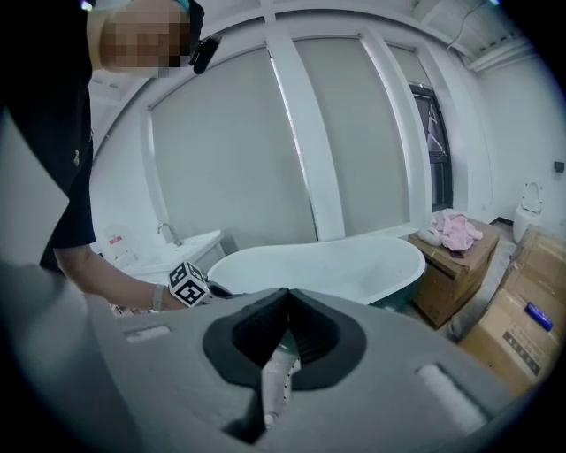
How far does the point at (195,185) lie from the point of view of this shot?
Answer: 48.0in
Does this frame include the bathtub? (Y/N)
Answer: Y
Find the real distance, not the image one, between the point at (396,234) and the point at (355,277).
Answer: 22.2in
